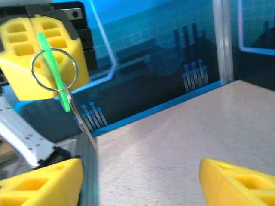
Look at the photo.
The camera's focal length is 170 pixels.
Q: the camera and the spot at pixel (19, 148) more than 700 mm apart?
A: no
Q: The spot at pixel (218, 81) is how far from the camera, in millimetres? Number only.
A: 862
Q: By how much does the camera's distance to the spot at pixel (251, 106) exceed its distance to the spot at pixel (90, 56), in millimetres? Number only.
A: 417
